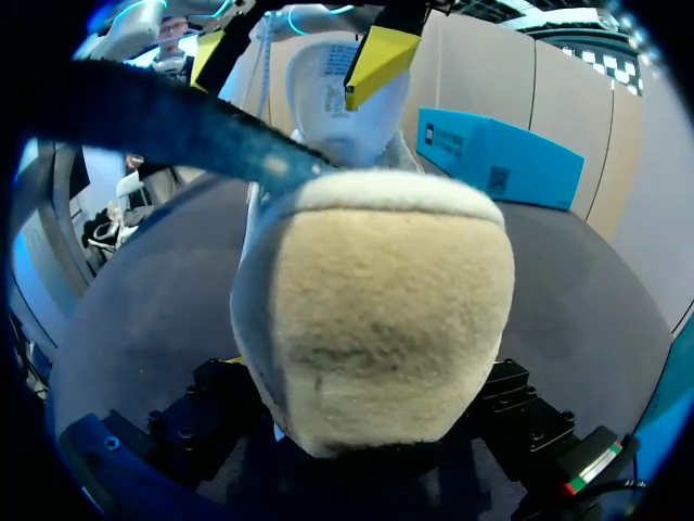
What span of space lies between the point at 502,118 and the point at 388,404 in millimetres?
2062

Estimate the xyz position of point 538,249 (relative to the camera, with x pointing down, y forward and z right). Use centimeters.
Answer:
(-2.3, 23.2, 22.9)

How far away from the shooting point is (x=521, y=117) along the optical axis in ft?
3.969

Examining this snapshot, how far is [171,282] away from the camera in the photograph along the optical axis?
175 millimetres

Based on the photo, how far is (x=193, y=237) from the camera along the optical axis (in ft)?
0.790

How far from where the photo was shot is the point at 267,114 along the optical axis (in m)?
1.442

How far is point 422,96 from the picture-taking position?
1314 millimetres

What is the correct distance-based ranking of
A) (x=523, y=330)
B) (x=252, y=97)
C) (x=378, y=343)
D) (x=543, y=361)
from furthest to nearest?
(x=252, y=97) > (x=523, y=330) > (x=543, y=361) > (x=378, y=343)

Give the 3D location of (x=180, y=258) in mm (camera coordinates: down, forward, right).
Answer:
(-9, 205, -213)

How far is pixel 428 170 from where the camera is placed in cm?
44.8

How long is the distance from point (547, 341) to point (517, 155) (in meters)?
0.317

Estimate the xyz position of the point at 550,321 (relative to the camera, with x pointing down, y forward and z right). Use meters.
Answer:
(0.048, 0.146, 0.165)

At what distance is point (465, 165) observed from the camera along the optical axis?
35.9 centimetres

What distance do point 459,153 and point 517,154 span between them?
0.391ft

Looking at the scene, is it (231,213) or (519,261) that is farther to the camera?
(231,213)

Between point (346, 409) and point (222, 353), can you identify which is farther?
point (222, 353)

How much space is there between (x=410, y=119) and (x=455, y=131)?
1365mm

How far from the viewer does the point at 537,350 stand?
12.7 centimetres

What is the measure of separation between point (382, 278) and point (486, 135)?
0.372m

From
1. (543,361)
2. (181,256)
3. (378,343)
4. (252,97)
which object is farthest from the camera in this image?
(252,97)

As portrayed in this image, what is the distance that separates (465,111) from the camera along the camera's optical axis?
1.348m

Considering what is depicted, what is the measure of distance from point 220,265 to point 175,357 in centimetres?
10.6

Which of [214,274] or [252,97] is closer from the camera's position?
[214,274]
